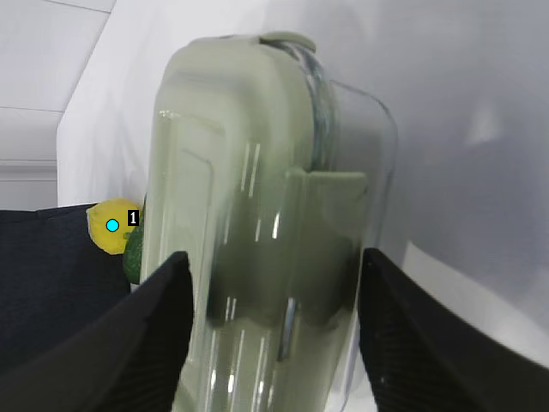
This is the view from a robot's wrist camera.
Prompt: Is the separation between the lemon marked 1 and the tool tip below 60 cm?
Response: Yep

